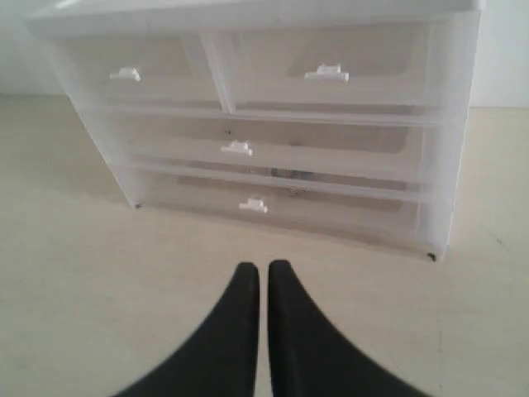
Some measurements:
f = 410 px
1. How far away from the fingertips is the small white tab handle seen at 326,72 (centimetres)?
20.5 cm
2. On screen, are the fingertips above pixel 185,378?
yes
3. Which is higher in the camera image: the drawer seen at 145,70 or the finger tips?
the drawer seen at 145,70
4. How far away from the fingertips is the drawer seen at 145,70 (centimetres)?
28.7 cm
